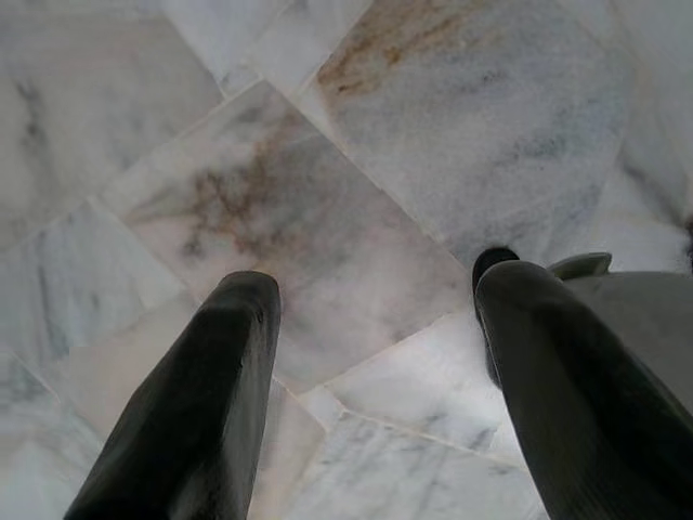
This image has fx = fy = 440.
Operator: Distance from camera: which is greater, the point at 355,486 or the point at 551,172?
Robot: point at 355,486
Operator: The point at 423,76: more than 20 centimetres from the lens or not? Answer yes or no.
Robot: Yes
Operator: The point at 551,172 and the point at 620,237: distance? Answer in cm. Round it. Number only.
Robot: 12
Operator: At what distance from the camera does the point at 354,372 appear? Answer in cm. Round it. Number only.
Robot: 63
